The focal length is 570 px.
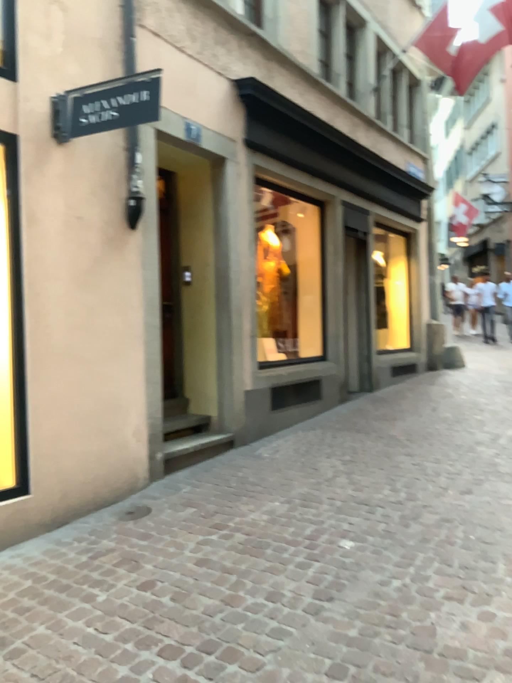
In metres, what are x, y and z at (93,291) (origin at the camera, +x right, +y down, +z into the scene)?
(-1.11, -0.30, 3.93)

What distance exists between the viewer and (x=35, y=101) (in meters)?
3.59

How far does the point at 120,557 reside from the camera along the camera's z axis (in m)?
3.12

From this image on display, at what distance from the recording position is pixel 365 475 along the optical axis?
4.35m

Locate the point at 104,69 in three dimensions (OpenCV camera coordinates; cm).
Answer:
(-107, -188, 407)

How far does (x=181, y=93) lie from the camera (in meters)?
4.39

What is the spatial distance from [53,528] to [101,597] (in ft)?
3.39

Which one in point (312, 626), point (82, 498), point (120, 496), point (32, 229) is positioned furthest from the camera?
point (120, 496)

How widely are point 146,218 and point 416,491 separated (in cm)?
274

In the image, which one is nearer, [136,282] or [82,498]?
[82,498]

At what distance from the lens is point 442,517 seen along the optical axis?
11.4ft

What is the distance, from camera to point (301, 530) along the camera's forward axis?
3375 millimetres

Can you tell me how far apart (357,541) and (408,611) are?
0.76 m

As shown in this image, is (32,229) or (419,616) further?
(32,229)

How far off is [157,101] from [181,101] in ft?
2.38

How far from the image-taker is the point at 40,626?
2.46m

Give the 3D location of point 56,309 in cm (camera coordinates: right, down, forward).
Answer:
(-128, -16, 368)

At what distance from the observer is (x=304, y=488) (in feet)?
13.5

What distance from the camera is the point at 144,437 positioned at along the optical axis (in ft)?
14.1

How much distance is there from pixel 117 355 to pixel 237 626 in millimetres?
2209

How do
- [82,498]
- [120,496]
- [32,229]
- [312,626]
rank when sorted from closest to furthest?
[312,626], [32,229], [82,498], [120,496]

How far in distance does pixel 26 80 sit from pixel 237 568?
10.3ft
